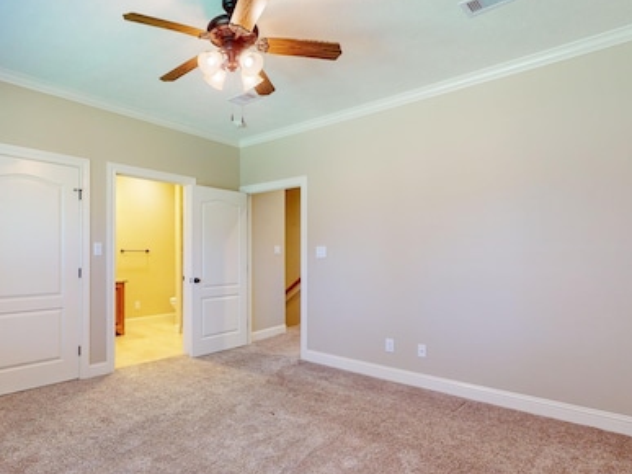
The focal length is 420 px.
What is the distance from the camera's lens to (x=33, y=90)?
3270 millimetres

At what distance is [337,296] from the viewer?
4478 mm

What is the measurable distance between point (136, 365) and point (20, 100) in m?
2.75

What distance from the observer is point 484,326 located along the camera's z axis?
3.64 metres

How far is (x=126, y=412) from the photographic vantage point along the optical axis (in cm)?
292

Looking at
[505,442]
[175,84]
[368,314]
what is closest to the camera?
[505,442]

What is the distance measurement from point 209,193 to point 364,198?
1803 millimetres

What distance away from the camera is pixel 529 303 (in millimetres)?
3446

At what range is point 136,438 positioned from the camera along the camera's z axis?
2.53 meters

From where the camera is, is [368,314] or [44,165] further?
[368,314]

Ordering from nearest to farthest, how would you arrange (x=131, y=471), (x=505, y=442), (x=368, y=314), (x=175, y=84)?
(x=131, y=471), (x=505, y=442), (x=175, y=84), (x=368, y=314)

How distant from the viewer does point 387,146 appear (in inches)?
165

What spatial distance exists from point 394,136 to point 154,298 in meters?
4.92

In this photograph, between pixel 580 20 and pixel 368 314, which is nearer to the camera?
pixel 580 20

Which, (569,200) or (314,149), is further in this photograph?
(314,149)

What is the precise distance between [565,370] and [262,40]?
3.07 metres

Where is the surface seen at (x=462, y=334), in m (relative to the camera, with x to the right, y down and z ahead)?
(1.19, 0.82, 3.74)

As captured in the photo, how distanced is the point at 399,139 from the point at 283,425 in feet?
8.96

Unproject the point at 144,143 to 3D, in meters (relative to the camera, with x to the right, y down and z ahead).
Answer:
(-1.82, -0.99, 4.18)

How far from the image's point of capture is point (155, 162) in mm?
4282

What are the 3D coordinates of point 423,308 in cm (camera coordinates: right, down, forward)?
(92, 64, 394)

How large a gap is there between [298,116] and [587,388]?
3.36 m

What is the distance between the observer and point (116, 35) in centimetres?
264
